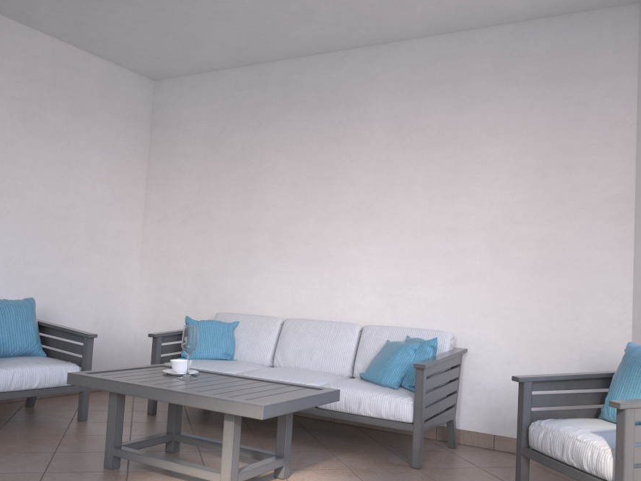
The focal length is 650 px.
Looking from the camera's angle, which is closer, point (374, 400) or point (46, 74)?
point (374, 400)

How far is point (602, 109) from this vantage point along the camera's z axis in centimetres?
416

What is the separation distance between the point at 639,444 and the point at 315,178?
121 inches

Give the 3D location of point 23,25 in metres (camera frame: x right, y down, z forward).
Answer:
(-2.29, -1.66, 4.94)

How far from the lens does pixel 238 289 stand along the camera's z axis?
214 inches

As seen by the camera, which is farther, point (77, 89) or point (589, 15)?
point (77, 89)

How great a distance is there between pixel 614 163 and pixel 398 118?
1.53 meters

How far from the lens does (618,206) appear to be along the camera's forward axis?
13.3 ft

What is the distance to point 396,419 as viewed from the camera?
12.4 ft

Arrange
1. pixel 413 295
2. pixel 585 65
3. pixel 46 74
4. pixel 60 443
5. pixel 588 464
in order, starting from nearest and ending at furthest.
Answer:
pixel 588 464
pixel 60 443
pixel 585 65
pixel 413 295
pixel 46 74

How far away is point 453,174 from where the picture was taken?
15.1 ft

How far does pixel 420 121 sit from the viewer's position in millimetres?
4763

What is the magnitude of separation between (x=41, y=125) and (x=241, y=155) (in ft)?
5.31

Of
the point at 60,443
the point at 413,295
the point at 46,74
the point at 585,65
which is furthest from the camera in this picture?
the point at 46,74

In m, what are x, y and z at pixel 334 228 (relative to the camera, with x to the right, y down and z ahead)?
(0.11, -0.09, 5.03)

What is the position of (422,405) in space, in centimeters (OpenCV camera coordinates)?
(58, 95, 371)

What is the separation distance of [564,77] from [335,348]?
2.40 meters

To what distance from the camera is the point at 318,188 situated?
5140 millimetres

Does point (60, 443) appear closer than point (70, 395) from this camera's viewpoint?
Yes

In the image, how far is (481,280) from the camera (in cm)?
443

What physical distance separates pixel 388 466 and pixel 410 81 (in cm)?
274

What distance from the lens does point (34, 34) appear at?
16.5ft

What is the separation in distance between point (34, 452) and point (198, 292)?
7.52 feet
